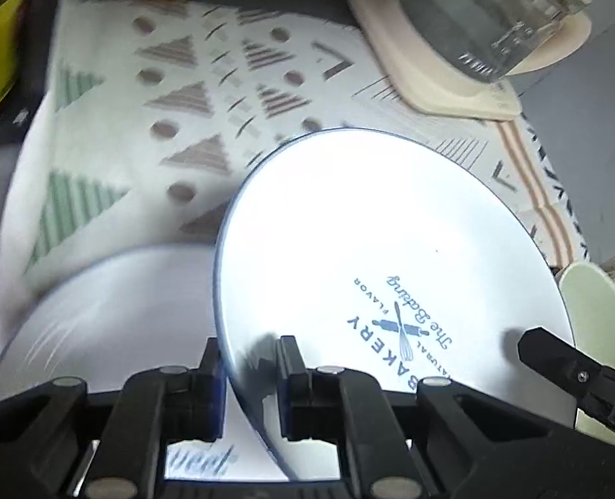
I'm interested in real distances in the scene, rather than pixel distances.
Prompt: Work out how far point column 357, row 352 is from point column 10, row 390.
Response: 14.3cm.

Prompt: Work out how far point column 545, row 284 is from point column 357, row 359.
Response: 10.4cm.

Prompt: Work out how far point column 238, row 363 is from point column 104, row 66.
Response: 23.6cm.

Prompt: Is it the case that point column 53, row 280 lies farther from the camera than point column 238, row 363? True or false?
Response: True.

